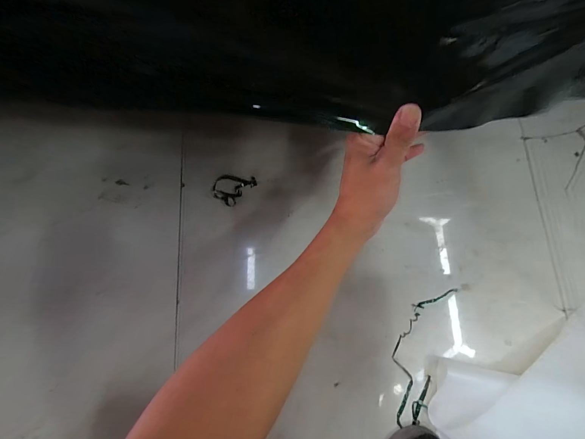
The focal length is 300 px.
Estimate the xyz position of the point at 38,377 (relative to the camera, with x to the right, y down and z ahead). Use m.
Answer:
(-0.374, 0.232, 0.439)

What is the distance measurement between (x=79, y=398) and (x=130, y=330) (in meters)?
0.108

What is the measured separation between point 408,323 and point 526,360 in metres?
0.163

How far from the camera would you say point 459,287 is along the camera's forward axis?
46.9cm

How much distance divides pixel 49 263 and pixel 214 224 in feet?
0.882

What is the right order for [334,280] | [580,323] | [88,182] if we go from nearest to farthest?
[334,280] < [580,323] < [88,182]

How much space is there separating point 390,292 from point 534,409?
238 millimetres

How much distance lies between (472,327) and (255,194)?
395mm

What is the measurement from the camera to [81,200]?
0.522 metres

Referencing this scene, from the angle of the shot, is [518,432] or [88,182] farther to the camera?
[88,182]

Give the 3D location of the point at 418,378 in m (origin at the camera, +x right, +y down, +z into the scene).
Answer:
(0.186, 0.234, 0.440)

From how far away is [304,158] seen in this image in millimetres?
521

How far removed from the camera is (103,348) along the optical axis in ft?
1.557

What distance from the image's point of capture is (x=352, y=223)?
0.259 meters

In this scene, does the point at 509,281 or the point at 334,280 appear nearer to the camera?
the point at 334,280

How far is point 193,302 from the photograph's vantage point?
45.0 cm

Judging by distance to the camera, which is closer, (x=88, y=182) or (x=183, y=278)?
(x=183, y=278)

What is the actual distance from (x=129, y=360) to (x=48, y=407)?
110 mm

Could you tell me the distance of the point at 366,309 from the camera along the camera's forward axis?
0.466 meters

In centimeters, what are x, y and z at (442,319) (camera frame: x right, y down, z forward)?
(23.0, 15.3, 45.7)

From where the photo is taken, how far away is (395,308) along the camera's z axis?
46.6 cm

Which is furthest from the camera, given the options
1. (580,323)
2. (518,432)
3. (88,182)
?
(88,182)

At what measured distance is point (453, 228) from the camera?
493 mm
